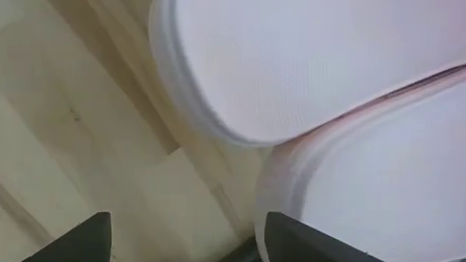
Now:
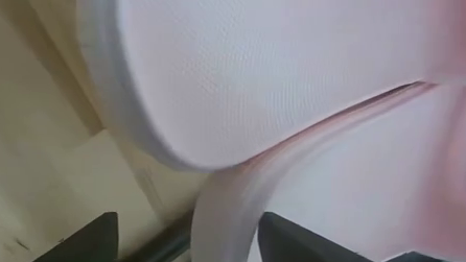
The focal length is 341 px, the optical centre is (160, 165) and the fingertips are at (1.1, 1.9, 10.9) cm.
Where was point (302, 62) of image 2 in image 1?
[344, 52]
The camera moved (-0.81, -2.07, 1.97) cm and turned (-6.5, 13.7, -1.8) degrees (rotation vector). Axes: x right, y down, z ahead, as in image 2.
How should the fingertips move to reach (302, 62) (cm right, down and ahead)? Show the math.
Same point in image 1: (344, 52)
Lens distortion: small
Corrected for the turn = (344, 52) rotated by (6.5, -13.7, 1.8) degrees = (258, 25)
Disparity in x = 258 - 302 = -44 px
Pixels from centre = 258 - 160 = 98 px
Depth = (focal length · move right - pixels from centre · move ahead) / disparity = (341 · (-0.81) - 98 · 1.97) / (-44) = (-276.21 - 193.06) / (-44) = -469.27 / (-44) = 10.7 cm
Right of the camera = (x - centre x) · depth / focal length = (302 - 160) · 10.7 / 341 = 4.5 cm
Down from the camera = (y - centre y) · depth / focal length = (62 - 165) · 10.7 / 341 = -3.2 cm
From the fingertips = (right, down, depth) - fingertips = (4.5, -3.2, 10.7) - (1.1, 1.9, 10.9) = (3.4, -5.1, -0.2) cm
Between the fingers? no
